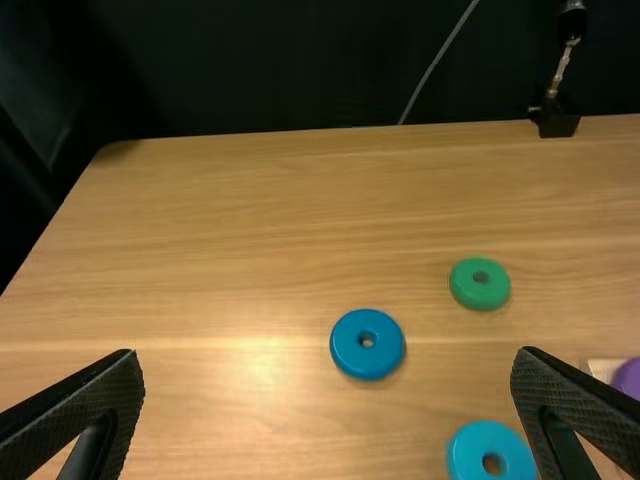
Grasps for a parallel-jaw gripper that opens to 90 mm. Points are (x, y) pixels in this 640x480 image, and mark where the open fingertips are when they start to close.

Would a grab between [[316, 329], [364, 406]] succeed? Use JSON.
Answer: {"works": false, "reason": "slips"}

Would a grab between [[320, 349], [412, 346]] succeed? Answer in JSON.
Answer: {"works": true}

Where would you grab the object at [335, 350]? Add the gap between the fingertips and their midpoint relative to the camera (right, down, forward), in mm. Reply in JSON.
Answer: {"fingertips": [[319, 346], [414, 348]], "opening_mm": 88, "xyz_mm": [40, 102, 363]}

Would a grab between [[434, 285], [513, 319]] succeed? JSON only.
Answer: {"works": false, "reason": "slips"}

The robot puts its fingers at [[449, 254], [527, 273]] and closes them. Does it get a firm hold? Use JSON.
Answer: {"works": false, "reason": "slips"}

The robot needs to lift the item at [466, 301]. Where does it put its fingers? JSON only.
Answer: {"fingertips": [[439, 273], [518, 303]]}

